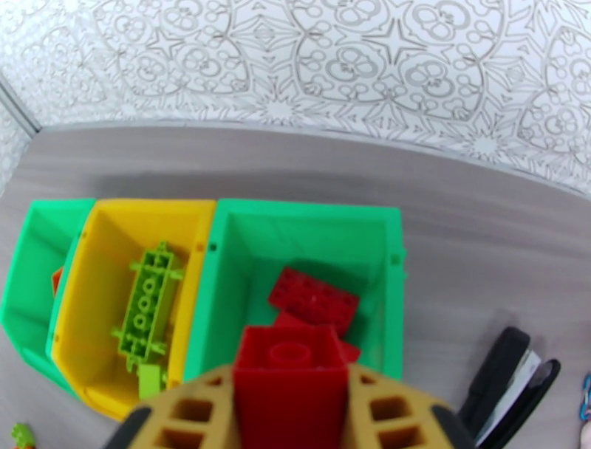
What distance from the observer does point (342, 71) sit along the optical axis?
27.0cm

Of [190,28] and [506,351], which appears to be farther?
[190,28]

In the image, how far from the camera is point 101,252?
22.1cm

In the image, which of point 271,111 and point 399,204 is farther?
point 271,111

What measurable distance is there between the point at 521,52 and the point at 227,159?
324 mm

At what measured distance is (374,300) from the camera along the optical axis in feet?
0.69

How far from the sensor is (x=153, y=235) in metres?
0.24

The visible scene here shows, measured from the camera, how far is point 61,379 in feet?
0.62

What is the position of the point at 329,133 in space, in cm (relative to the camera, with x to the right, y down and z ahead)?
(4.2, -10.7, 34.0)

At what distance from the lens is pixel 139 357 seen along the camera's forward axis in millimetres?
209

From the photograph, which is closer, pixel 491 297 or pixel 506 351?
pixel 506 351

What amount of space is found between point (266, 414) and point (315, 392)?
1.5 cm

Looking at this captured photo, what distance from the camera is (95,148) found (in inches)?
14.83

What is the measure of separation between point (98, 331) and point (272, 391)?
218 mm

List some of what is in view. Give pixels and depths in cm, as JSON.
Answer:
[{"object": "green bin", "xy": [310, 229], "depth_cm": 20.3}, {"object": "red brick", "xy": [289, 362], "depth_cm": 8.0}]

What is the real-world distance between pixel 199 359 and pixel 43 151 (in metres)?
0.54

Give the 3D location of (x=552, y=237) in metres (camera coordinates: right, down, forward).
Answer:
(0.278, 0.011, 0.235)

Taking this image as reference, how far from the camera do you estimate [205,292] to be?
17.5 centimetres
